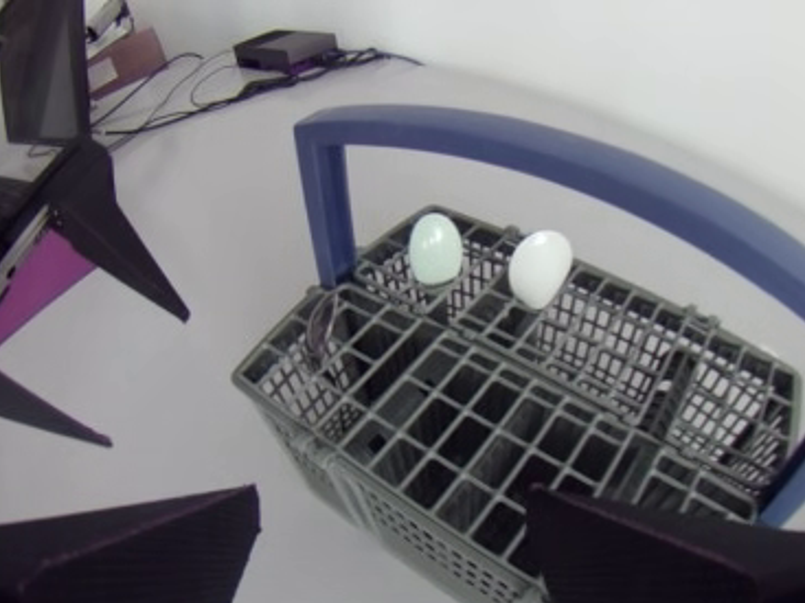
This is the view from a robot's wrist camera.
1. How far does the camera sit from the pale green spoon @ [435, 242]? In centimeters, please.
Maybe 21.1 cm.
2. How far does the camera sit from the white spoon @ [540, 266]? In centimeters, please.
Maybe 18.2 cm.
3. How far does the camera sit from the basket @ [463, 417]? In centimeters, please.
Maybe 17.9 cm.
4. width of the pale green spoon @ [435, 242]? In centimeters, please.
Around 2.6 cm across.
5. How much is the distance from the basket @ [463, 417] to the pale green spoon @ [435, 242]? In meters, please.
About 0.079 m apart.
